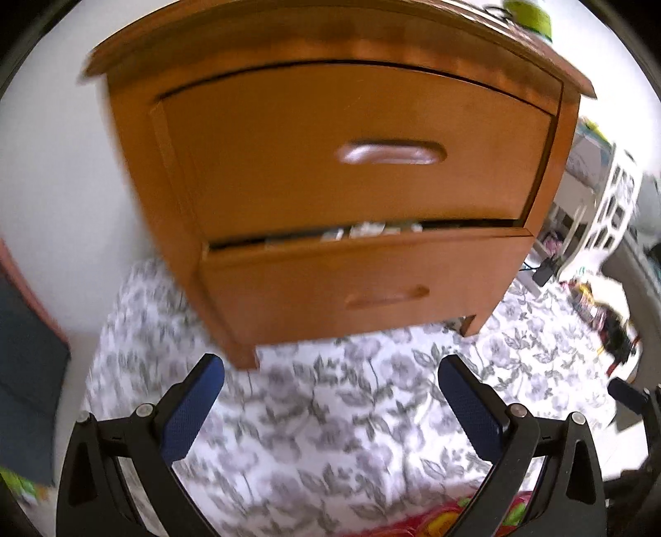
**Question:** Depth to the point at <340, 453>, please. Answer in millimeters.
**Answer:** 314 mm.

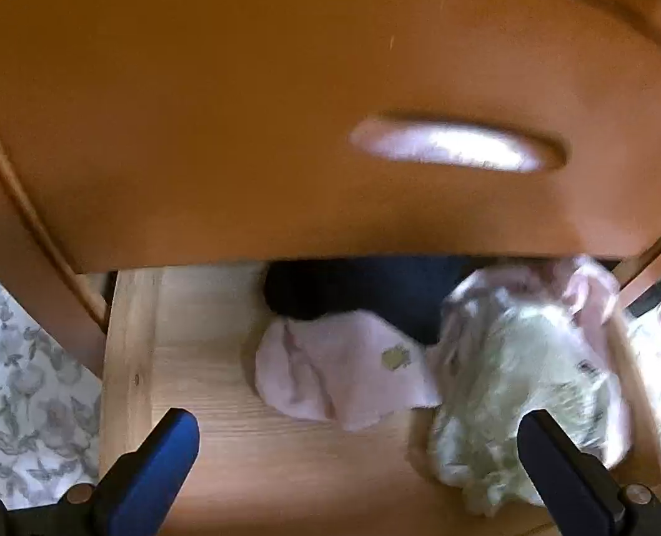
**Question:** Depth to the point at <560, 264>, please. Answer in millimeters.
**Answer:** 244 mm.

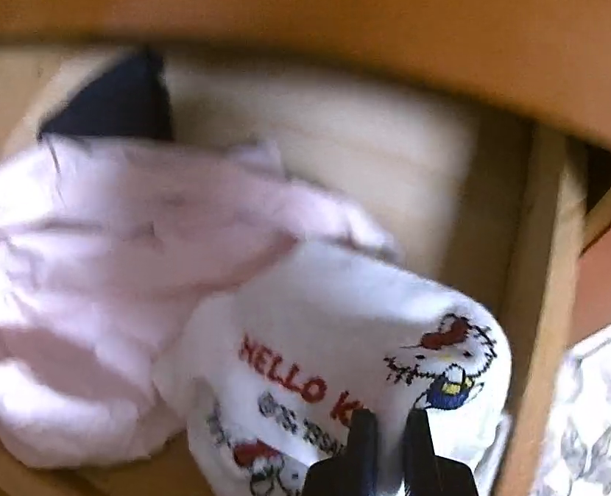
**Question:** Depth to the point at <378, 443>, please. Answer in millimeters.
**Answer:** 104 mm.

